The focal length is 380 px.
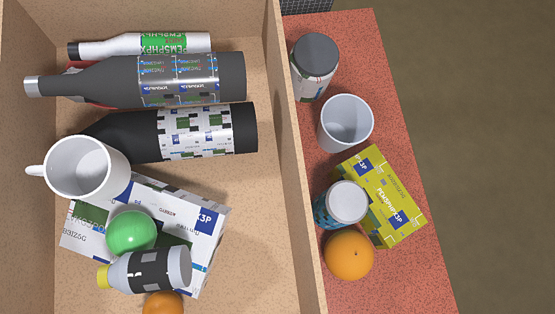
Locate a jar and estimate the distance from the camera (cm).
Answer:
(312,65), 61.7 cm

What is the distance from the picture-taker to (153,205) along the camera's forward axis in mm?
550

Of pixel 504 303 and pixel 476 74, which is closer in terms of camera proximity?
pixel 504 303

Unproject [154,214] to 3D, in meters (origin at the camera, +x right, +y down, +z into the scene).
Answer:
(-0.180, 0.084, 0.551)

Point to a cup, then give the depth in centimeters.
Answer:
[343,123], 70.9 centimeters

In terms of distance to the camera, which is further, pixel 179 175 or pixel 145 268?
pixel 179 175

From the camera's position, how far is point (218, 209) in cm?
55.6

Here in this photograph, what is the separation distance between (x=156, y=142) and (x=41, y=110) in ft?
0.658

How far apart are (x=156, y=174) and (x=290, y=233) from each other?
0.830 feet

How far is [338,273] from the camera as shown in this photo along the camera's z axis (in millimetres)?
596

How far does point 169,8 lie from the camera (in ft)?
2.077

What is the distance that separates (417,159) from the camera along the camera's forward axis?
5.663 feet

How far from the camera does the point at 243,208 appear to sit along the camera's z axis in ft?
2.161

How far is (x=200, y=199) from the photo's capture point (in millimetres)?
572

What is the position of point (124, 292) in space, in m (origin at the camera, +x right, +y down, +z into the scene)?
(-0.187, 0.165, 0.462)

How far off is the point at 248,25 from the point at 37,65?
362 mm

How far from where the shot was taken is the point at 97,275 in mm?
469

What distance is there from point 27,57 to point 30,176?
0.612 feet

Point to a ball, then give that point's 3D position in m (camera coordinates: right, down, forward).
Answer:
(130, 233), at (-0.191, 0.099, 0.492)

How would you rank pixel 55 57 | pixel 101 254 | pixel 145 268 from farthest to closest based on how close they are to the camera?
1. pixel 55 57
2. pixel 101 254
3. pixel 145 268

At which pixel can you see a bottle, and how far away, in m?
(179, 132), 0.592 m
